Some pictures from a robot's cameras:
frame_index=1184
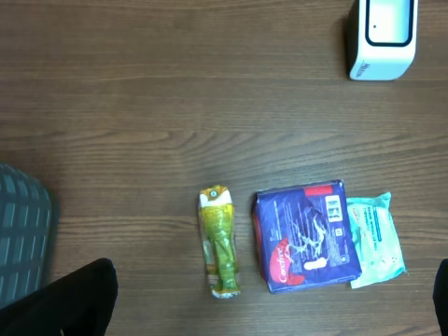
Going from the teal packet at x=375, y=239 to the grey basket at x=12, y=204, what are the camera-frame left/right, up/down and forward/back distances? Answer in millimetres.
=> left: 410 mm, up: 60 mm, back: 107 mm
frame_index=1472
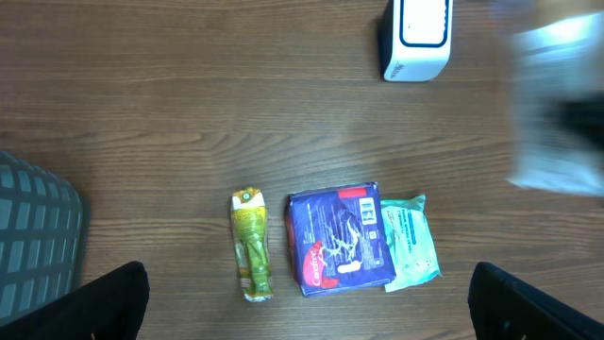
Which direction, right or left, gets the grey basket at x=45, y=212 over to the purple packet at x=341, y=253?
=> right
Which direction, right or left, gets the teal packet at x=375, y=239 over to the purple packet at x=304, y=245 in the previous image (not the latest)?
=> left
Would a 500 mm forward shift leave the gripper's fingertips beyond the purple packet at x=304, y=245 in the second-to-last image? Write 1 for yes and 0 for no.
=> 1
